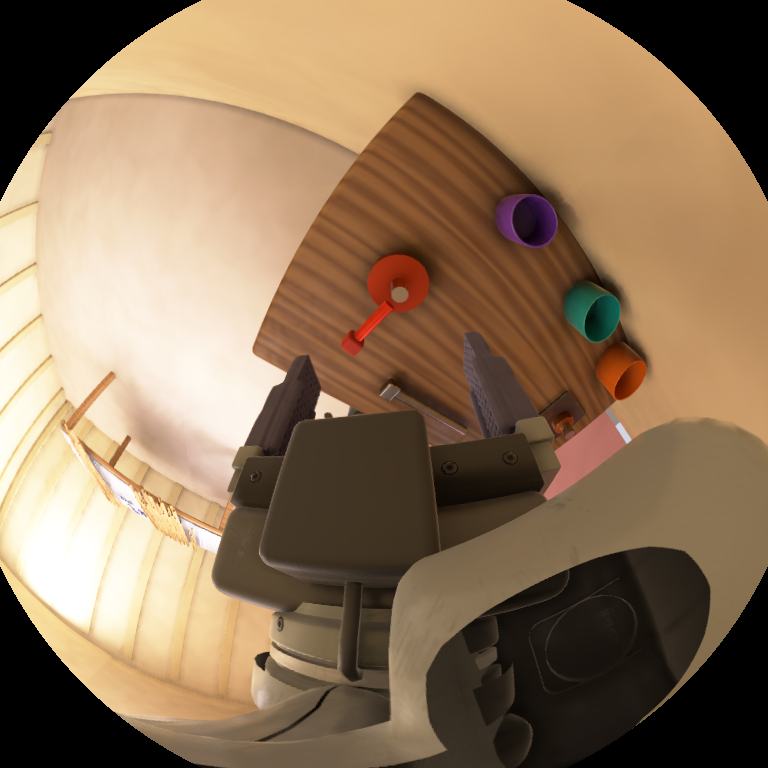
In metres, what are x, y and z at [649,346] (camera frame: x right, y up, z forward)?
(0.391, 0.055, 0.229)

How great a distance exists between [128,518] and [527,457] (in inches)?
153.73

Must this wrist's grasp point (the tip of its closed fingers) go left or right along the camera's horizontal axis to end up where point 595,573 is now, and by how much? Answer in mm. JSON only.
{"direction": "right", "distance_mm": 50}

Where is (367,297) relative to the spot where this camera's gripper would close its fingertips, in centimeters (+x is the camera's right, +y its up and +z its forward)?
(-2.2, 8.9, 13.5)

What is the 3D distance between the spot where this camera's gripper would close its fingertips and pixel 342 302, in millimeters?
171

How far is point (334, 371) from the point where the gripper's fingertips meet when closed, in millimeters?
216

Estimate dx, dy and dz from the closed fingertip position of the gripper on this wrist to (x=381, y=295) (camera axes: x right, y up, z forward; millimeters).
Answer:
(-5, 82, 109)

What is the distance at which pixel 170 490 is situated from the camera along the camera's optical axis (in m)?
2.334

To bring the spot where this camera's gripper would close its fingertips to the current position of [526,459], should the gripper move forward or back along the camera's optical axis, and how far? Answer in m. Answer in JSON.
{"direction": "back", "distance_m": 0.095}

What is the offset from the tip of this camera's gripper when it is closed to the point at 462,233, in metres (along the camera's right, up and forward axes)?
(0.085, 0.153, 0.083)

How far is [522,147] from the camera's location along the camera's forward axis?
14.1 centimetres

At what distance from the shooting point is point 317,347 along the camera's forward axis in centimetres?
33.6

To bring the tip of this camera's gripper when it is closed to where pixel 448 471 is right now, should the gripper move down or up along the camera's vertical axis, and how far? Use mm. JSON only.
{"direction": "down", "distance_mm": 37}

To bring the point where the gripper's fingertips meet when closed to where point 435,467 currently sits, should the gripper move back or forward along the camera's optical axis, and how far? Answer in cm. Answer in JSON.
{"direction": "back", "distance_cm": 9.0}

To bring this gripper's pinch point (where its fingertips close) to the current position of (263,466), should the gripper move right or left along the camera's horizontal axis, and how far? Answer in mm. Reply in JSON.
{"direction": "left", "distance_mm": 43}

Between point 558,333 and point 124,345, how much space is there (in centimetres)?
234.5

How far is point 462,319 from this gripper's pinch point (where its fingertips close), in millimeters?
191

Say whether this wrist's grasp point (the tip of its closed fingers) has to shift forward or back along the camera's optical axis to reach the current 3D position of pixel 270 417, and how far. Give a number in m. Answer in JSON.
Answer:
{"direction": "back", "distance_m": 0.047}

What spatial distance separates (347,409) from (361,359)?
3.837 feet

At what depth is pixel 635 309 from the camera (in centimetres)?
20.8
